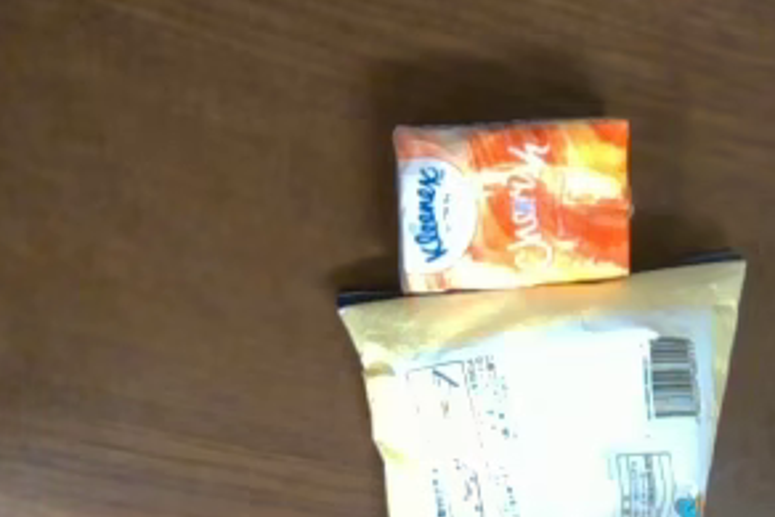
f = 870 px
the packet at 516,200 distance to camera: 27.0 centimeters
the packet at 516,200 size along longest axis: 7.1 centimeters
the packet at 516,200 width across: 5.0 centimeters
